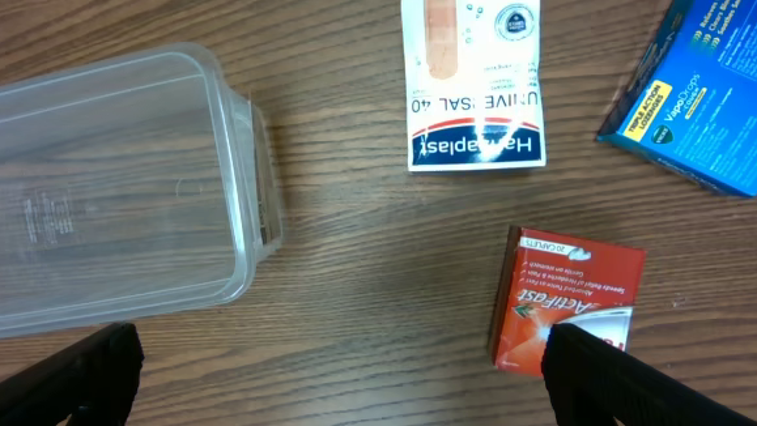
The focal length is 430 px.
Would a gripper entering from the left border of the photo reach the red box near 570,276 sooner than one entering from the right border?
no
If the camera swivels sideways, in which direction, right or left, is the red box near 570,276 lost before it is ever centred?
left
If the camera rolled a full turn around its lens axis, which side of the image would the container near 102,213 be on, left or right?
left
